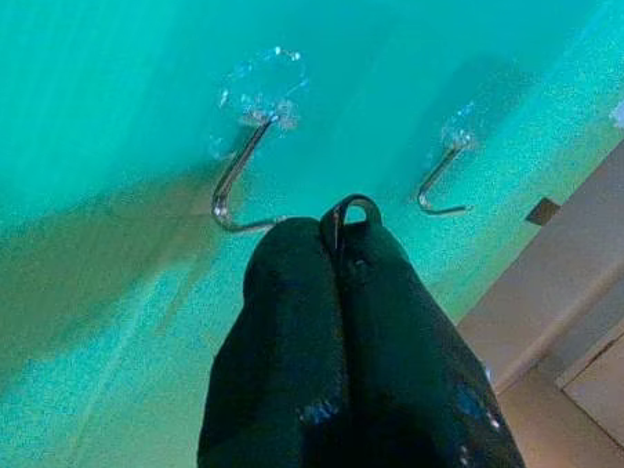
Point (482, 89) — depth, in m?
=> 0.166
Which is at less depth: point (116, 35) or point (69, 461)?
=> point (116, 35)
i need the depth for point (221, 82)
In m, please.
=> 0.094
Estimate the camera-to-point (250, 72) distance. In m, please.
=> 0.097
